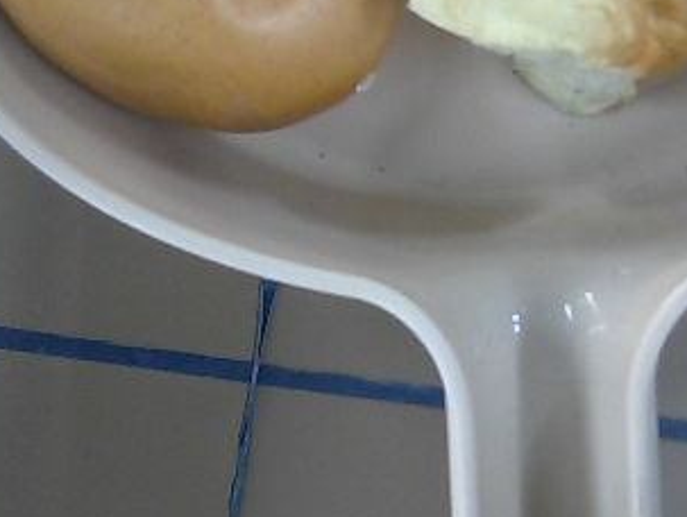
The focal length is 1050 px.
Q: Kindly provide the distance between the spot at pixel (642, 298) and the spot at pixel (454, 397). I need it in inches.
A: It comes to 1.2 in.
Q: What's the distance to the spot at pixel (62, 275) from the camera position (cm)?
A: 47.8 cm, roughly.
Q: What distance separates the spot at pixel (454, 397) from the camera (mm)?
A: It's roughly 147 mm from the lens.
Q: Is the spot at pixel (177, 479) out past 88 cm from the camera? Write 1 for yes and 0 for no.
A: 0
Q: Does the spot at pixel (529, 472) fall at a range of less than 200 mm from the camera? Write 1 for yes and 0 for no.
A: 1
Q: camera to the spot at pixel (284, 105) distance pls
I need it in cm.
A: Estimated at 18.1 cm.
